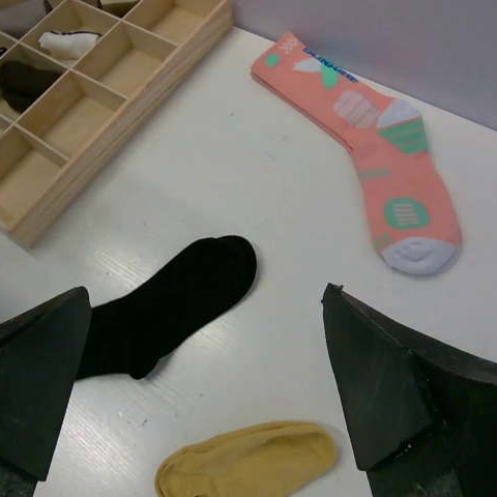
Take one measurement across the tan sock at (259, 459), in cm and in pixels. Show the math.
Physical size: about 15.5 cm
Edges: (167, 459), (335, 459)
Size in the image = 335 - 167 = 168 px
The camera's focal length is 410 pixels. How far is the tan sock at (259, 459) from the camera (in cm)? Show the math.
Distance from the camera = focal length * physical size / size in the image = 410 * 15.5 / 168 = 37.8 cm
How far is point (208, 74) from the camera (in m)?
0.590
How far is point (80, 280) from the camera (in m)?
0.481
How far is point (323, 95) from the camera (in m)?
0.534
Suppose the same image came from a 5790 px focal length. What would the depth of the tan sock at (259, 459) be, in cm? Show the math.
Distance from the camera = focal length * physical size / size in the image = 5790 * 15.5 / 168 = 534.2 cm
